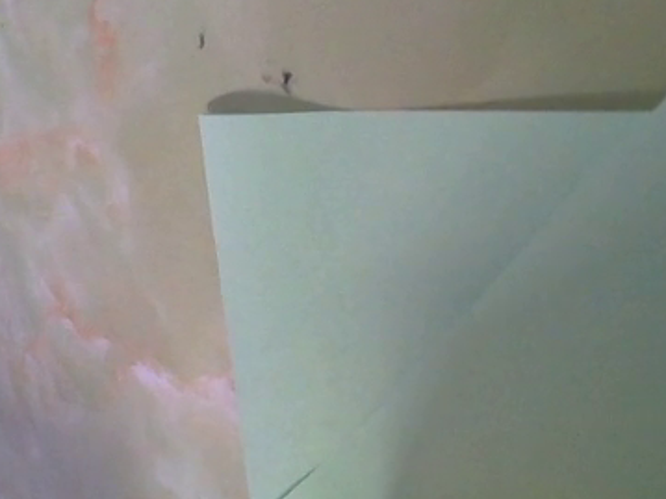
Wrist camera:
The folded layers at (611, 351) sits 6.1 cm from the camera.
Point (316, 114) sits 8.2 cm from the camera.
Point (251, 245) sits 9.8 cm from the camera.
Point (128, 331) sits 13.5 cm from the camera.
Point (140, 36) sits 10.5 cm from the camera.
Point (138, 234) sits 12.2 cm from the camera.
